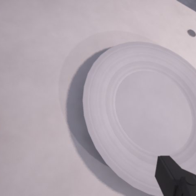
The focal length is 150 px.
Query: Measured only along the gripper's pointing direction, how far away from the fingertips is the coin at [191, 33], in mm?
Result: Looks like 339 millimetres.
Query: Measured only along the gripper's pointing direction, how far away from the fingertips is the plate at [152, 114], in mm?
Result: Looks like 166 millimetres.
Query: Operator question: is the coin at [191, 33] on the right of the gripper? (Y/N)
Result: Y
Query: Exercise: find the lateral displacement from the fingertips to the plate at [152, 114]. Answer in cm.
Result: Estimate: 10.7 centimetres to the right.
